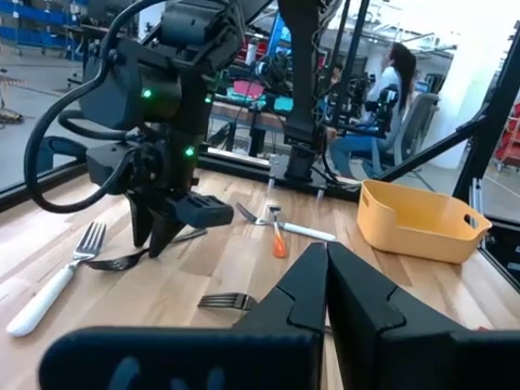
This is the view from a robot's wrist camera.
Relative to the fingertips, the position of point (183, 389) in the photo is lower.
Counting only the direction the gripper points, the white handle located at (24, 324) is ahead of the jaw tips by 13.4 centimeters.
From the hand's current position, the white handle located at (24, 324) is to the left.
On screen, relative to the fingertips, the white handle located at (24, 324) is lower.
